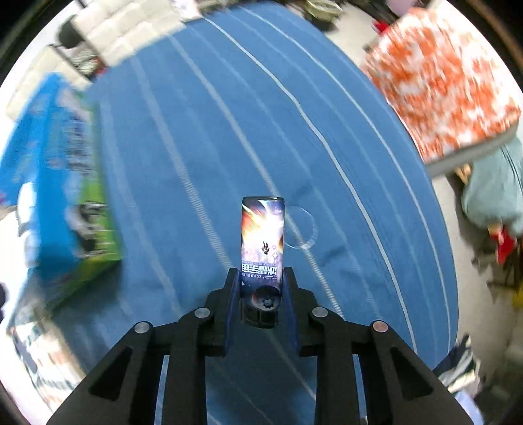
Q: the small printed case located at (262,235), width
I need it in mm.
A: The small printed case located at (262,235): about 23 millimeters.
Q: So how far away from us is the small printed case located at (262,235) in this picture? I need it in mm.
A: 113 millimeters, roughly.
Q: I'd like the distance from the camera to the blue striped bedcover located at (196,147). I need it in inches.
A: The camera is 8.0 inches from the blue striped bedcover located at (196,147).
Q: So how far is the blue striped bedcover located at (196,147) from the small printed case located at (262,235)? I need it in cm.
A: approx 14.6 centimeters
